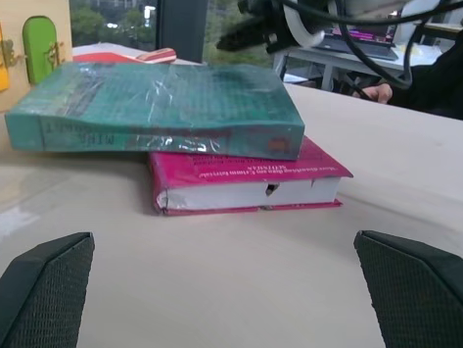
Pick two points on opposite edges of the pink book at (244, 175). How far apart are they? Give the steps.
Actual span ~ 15.4 cm
Edge pixels: (155, 181), (347, 170)
Apparent span = sqrt((347 - 155)**2 + (181 - 170)**2) = 192 px
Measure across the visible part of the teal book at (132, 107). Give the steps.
Actual span ~ 23.8 cm
Edge pixels: (18, 103), (298, 113)
Apparent span = sqrt((298 - 18)**2 + (113 - 103)**2) = 280 px
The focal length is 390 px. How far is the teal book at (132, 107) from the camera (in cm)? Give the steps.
Depth = focal length * actual span / apparent span = 390 * 23.8 / 280 = 33.1 cm
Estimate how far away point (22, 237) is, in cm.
24.2
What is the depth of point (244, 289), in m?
0.221
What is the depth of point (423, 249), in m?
0.079
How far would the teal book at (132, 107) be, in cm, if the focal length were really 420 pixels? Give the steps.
Depth = focal length * actual span / apparent span = 420 * 23.8 / 280 = 35.7 cm
